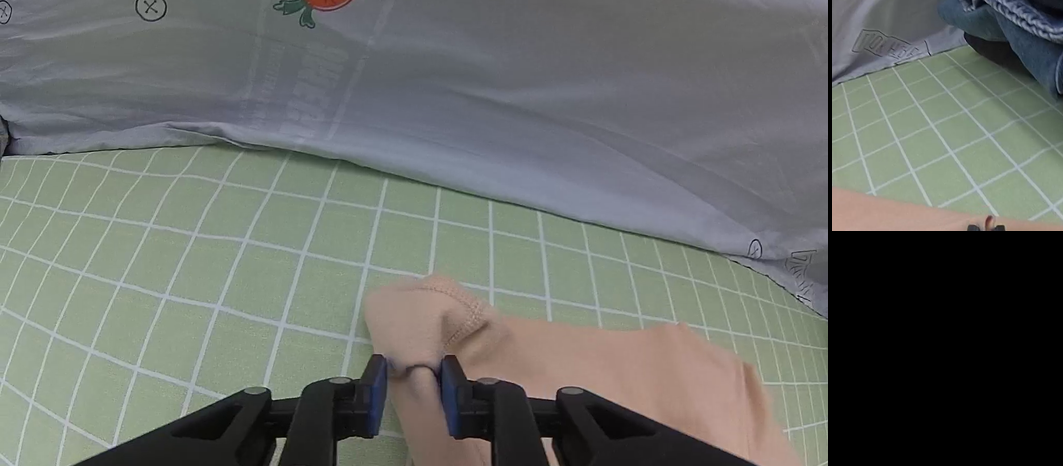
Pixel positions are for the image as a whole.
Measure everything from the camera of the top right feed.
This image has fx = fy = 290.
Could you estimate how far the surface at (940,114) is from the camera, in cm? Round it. About 30 centimeters.
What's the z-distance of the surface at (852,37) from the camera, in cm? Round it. About 39 centimeters.
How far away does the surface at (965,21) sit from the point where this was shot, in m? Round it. About 0.28 meters.
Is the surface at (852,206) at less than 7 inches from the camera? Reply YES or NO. NO.
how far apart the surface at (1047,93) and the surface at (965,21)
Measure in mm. About 116 millimeters.
